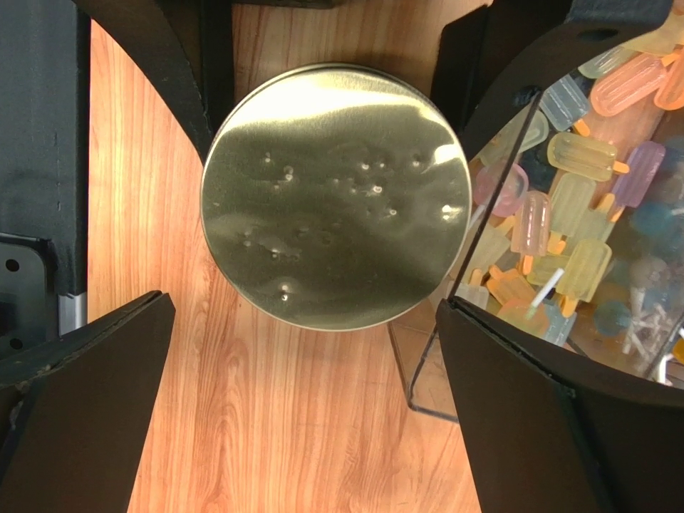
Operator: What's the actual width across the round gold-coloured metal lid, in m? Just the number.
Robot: 0.081
